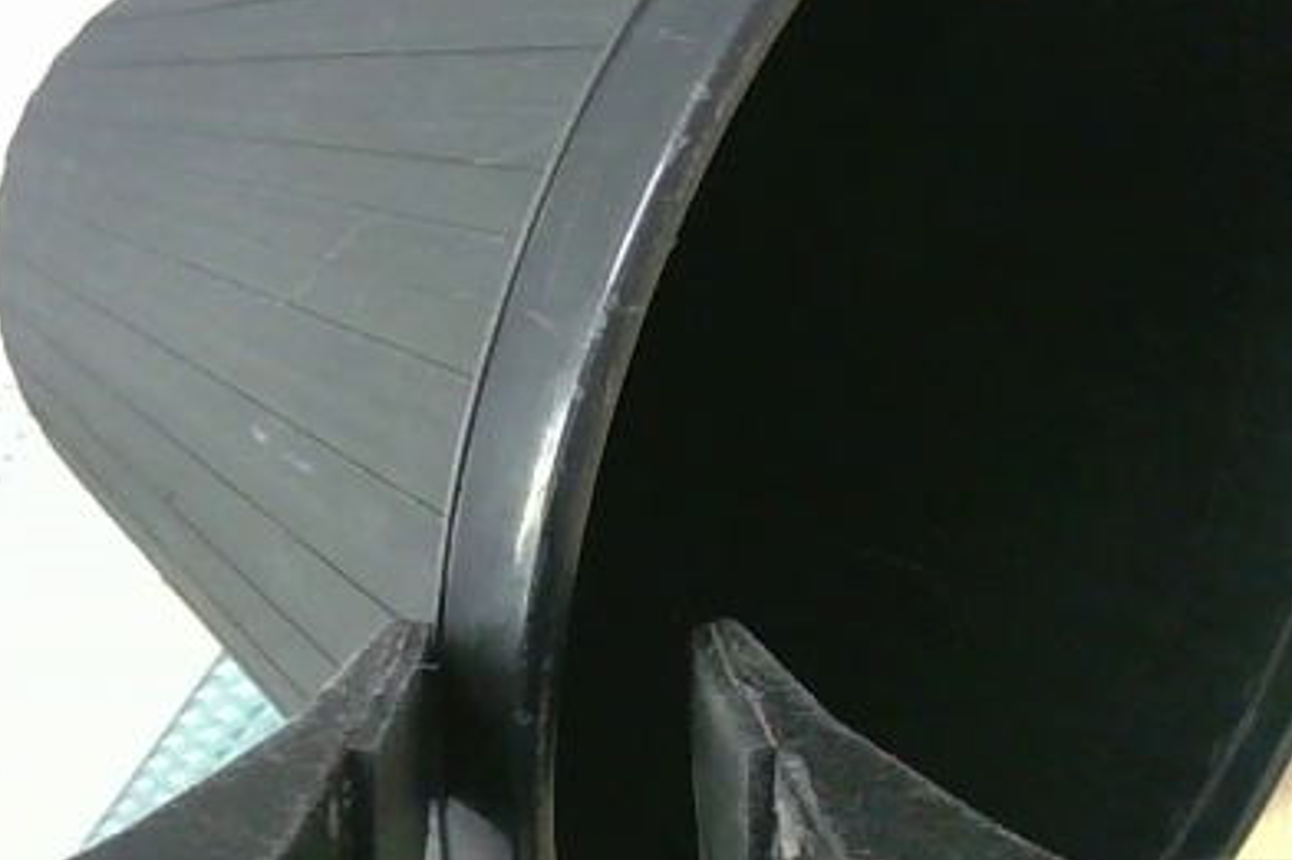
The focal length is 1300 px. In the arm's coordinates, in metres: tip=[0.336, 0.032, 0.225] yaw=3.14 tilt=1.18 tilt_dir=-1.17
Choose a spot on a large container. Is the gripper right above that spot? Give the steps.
Large container: pixel (865, 219)
Where the gripper would land: (1080, 652)
Offset right in the picture ~ -0.023 m
Offset up in the picture ~ 0.084 m
Picture right, in the arm's axes = (cos(yaw), sin(yaw)) = (cos(3.14), sin(3.14)) = (-1.000, 0.002)
Picture up, in the arm's axes = (-sin(yaw), cos(yaw)) = (-0.002, -1.000)
Move = offset right * picture right + offset up * picture up = -0.023 * (-1.000, 0.002) + 0.084 * (-0.002, -1.000) = (0.023, -0.084) m
Goal = tip + move = (0.336, 0.032) + (0.023, -0.084) = (0.359, -0.052) m
Distance to move = sqrt(0.023**2 + (-0.084)**2) = 0.087 m
Lined up (within 0.02 m)? 0.087 >= 0.02, so no
